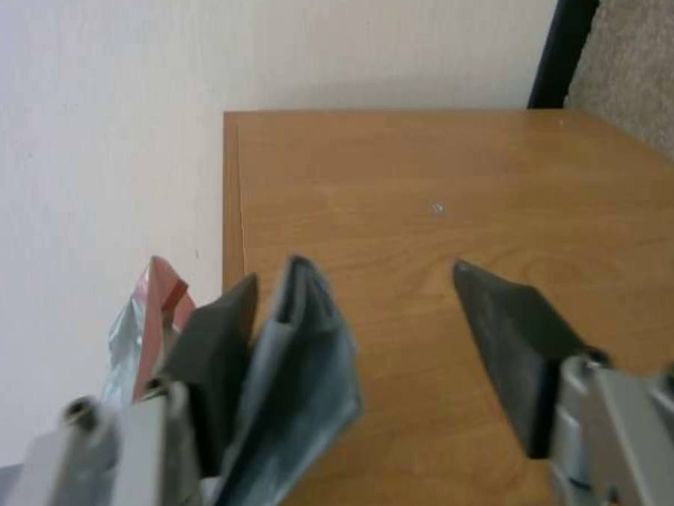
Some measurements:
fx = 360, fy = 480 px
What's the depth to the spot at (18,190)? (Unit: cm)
It's about 38.4 cm away.
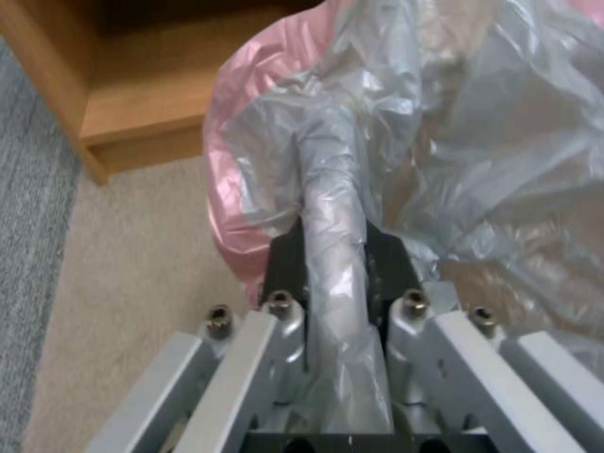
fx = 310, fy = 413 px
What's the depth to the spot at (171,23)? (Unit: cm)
It's about 51.5 cm away.
